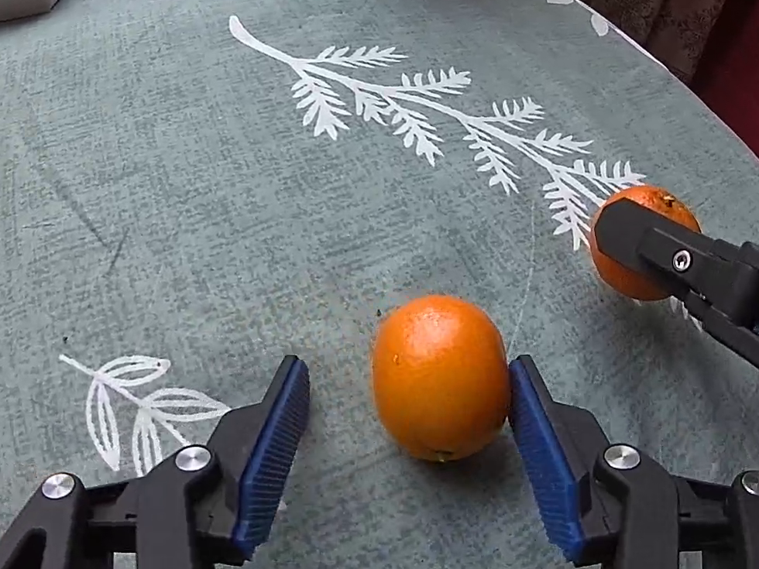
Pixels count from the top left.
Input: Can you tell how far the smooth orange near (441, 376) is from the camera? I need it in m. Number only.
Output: 0.105
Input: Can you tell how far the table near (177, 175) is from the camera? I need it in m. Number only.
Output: 0.162
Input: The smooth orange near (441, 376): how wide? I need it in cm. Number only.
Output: 3.3
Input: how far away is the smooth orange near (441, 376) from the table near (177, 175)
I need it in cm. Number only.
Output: 12.2
